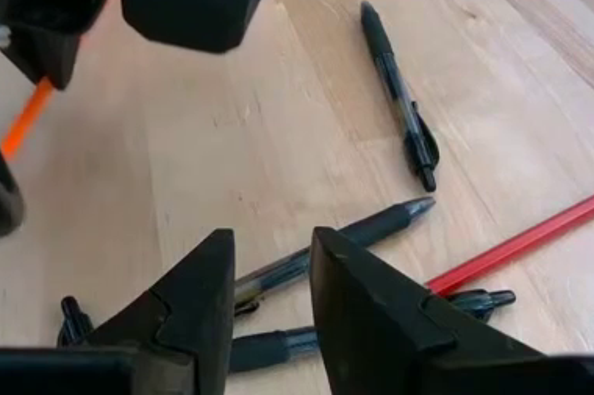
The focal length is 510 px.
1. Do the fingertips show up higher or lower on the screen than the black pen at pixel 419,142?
Lower
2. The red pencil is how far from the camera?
Around 21.1 cm
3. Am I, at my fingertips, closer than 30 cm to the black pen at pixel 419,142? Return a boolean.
True
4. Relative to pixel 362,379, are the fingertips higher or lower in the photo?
Higher
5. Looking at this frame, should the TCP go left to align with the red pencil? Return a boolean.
False
